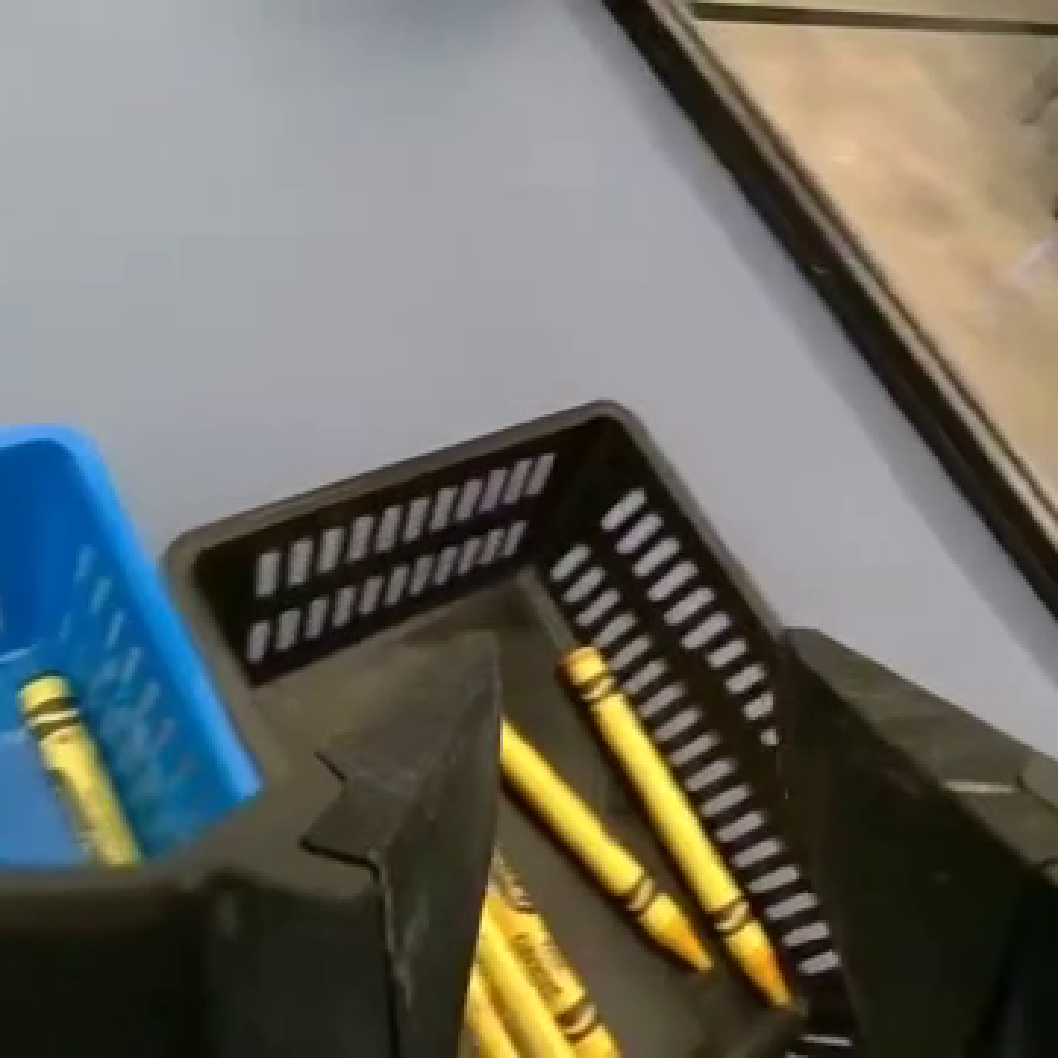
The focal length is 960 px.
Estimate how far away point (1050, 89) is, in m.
2.926
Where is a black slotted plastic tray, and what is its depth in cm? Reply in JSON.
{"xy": [527, 542], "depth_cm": 23.8}
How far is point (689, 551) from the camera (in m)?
0.216
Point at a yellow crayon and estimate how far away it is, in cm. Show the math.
Position in the image: (683, 836)
Edge pixels: (576, 653), (782, 1003)
Span in the image = sqrt((782 - 576)^2 + (1003 - 653)^2) = 406 px
Physical span ≈ 9.1 cm
Depth = focal length * physical span / span in the image = 960 * 9.1 / 406 = 21.5 cm
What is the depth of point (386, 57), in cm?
34.5
